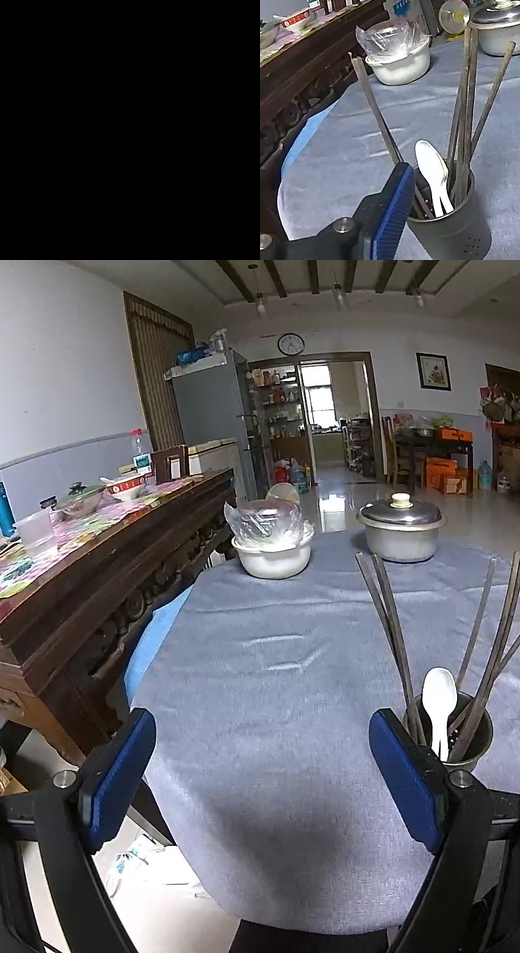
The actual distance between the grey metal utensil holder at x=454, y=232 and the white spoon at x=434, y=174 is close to 6 cm.
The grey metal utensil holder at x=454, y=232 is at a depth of 25 cm.
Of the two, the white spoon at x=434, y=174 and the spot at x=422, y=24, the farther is the spot at x=422, y=24.
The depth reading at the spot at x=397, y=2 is 225 cm.
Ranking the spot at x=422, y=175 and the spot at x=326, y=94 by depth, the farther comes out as the spot at x=326, y=94.
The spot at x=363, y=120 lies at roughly 67 cm from the camera.
